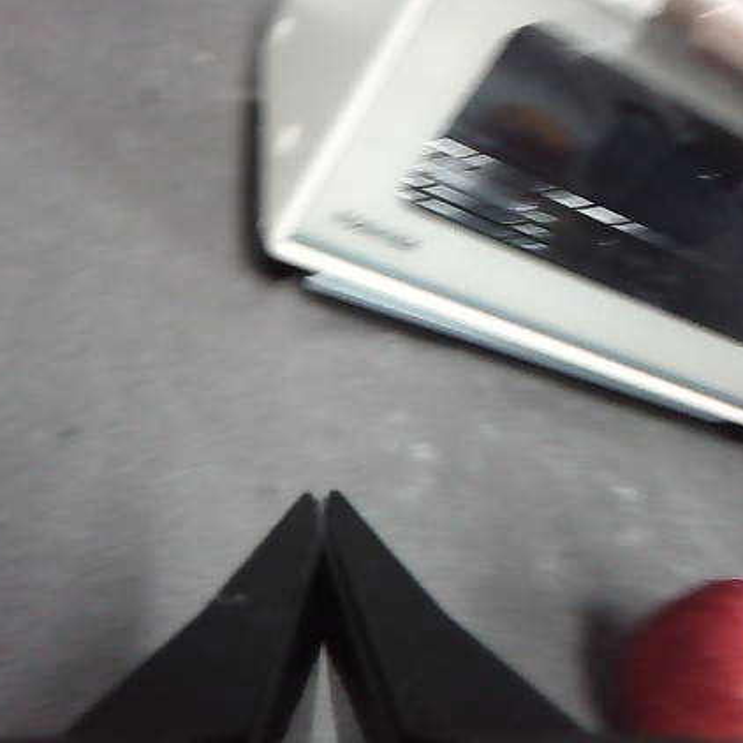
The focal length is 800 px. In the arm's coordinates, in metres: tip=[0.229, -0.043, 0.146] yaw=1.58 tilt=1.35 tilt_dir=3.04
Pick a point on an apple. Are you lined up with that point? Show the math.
Apple: at (729, 662)
Where the gripper would land, going straight down: below the picture
Gap right in the picture ≈ 0.184 m
Gap up in the picture ≈ 0.068 m
Picture right, in the arm's axes = (cos(yaw), sin(yaw)) = (cos(1.58), sin(1.58)) = (-0.009, 1.000)
Picture up, in the arm's axes = (-sin(yaw), cos(yaw)) = (-1.000, -0.009)
Move = gap right × picture right + gap up × picture up = 0.184 × (-0.009, 1.000) + 0.068 × (-1.000, -0.009) = (-0.070, 0.183) m
New position = tip + move = (0.229, -0.043) + (-0.070, 0.183) = (0.159, 0.140) m
Length of the move = √((-0.070)² + 0.183²) = 0.196 m
Lined up (within 0.02 m)? 0.196 ≥ 0.02, so no
